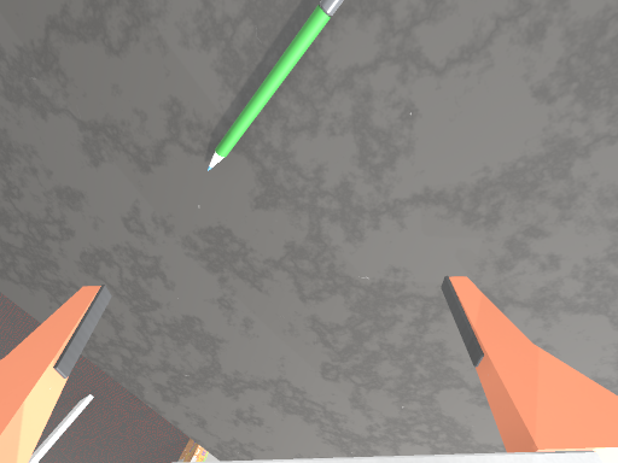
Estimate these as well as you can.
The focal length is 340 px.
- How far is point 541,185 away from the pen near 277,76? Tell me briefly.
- 14.2cm
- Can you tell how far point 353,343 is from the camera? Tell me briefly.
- Somewhere near 25.7cm.
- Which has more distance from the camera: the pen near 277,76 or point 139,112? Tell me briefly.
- Point 139,112 is further away.
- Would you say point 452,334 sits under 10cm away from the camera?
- nope
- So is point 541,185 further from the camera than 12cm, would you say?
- yep
